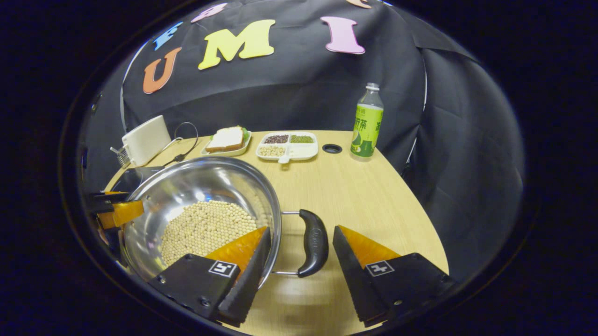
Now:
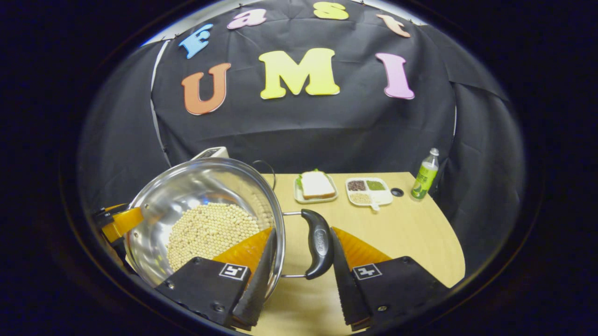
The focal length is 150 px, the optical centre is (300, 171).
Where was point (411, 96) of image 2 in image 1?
[360, 51]
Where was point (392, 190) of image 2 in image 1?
[326, 146]
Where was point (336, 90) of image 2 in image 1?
[270, 51]
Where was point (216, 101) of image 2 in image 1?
[164, 79]
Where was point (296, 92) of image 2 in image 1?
[229, 58]
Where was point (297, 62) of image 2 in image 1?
[236, 35]
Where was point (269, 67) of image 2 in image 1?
[210, 43]
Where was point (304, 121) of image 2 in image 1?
[235, 83]
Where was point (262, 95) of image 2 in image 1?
[200, 66]
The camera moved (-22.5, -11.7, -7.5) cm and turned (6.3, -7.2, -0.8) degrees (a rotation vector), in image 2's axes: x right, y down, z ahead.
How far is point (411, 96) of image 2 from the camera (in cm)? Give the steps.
Match in image 1: (360, 51)
Lens distortion: too large to triangulate
Depth ≈ 50.3 cm
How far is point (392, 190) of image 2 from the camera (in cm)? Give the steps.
Match in image 1: (326, 146)
Lens distortion: too large to triangulate
Depth ≈ 49.0 cm
